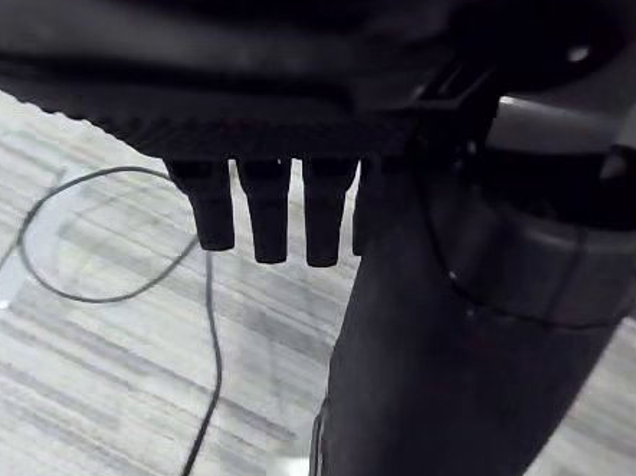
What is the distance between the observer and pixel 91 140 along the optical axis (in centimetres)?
76.7

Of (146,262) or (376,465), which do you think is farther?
(146,262)

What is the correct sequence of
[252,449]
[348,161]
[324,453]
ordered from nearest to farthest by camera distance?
[324,453] < [348,161] < [252,449]

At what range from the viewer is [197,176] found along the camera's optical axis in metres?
0.121

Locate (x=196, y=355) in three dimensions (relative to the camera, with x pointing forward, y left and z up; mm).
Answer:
(660, 187, -183)

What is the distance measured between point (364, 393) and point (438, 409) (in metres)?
0.012

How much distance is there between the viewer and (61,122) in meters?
0.775

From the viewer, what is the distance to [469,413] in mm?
58

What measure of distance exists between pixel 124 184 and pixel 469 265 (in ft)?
2.548

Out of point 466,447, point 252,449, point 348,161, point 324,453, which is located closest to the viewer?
point 466,447

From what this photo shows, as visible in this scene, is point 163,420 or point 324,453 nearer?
point 324,453

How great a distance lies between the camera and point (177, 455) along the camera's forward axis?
612 millimetres

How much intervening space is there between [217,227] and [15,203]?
0.725 metres

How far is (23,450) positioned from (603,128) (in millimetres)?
786

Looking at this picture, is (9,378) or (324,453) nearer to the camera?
(324,453)

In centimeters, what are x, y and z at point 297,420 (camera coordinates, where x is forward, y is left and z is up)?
(63.4, 3.2, -27.8)

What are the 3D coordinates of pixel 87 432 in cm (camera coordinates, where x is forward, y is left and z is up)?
(61.9, 33.7, -28.4)

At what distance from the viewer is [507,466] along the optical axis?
65mm

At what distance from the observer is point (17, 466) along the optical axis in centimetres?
60.0

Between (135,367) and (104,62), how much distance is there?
2.256 ft

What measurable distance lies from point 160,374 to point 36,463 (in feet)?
0.673

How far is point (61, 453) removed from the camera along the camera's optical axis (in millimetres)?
608

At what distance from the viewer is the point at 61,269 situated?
69.5cm
